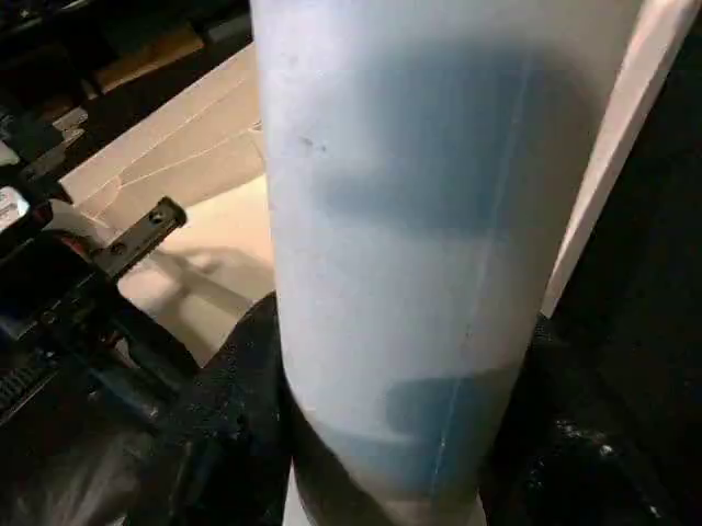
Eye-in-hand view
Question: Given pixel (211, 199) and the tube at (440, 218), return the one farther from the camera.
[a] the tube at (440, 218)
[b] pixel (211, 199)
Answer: [b] pixel (211, 199)

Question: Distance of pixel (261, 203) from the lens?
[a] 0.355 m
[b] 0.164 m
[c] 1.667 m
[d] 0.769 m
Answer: [a] 0.355 m

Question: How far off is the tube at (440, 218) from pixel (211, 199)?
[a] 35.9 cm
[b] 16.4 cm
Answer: [a] 35.9 cm

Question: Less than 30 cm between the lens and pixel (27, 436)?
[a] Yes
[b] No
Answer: [a] Yes

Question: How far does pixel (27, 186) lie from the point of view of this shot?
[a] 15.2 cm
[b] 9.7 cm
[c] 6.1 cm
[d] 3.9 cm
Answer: [a] 15.2 cm

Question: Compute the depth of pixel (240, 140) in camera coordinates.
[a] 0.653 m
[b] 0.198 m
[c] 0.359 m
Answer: [c] 0.359 m

